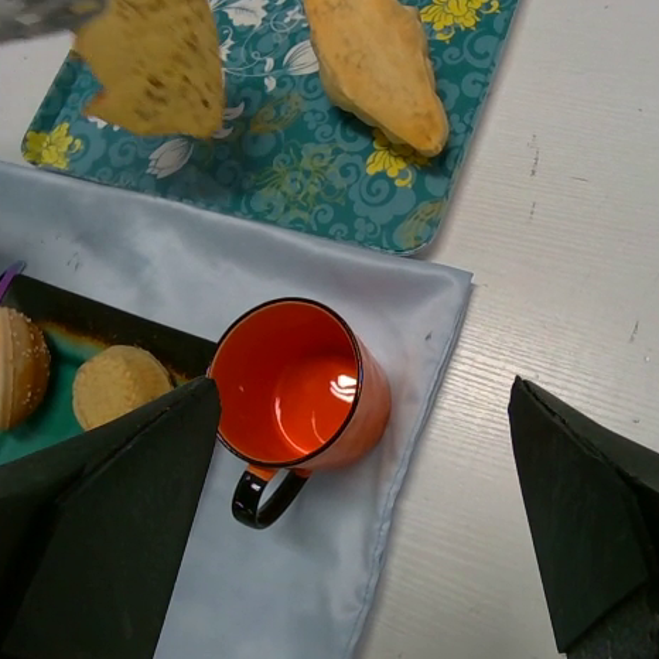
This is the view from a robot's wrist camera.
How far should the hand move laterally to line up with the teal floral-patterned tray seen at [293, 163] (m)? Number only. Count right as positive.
-0.067

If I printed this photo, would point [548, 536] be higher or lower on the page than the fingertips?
Lower

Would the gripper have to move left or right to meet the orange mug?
left

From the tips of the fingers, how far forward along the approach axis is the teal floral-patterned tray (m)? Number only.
0.282

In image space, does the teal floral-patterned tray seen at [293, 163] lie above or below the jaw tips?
Above

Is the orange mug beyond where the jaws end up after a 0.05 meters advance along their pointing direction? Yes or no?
Yes

